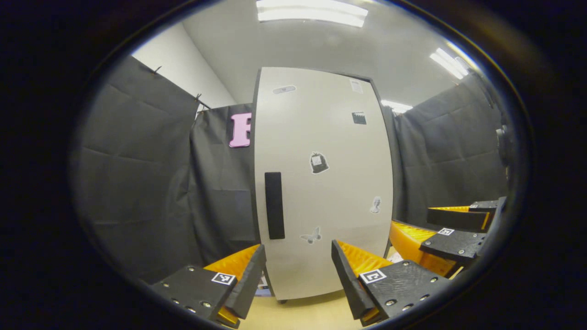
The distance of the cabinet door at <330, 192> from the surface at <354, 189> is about 67 mm.
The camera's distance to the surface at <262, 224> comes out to 312 mm.
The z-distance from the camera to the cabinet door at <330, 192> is 332 mm.
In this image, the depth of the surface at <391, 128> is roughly 1146 mm.
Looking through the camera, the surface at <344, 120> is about 357 mm away.
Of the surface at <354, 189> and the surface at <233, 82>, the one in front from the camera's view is the surface at <354, 189>.
